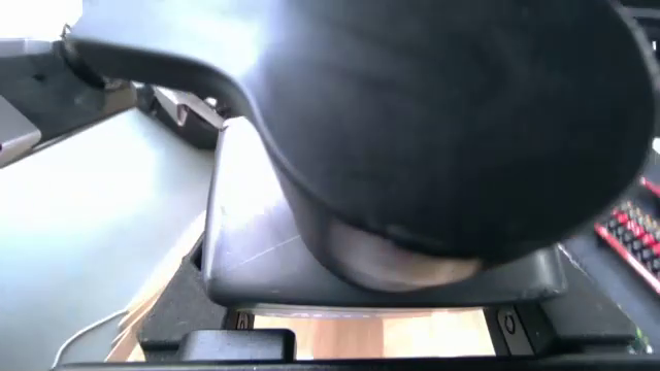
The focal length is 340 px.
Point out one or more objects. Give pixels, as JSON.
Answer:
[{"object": "dark bottle", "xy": [433, 113]}]

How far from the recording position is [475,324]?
0.586m
